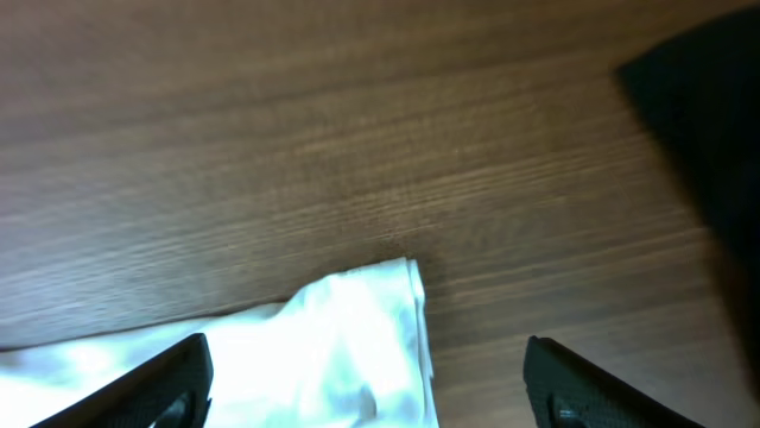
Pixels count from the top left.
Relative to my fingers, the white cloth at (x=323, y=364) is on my left.
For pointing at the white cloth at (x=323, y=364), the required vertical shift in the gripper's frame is down.
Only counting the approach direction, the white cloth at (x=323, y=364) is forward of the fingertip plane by 4.8cm.
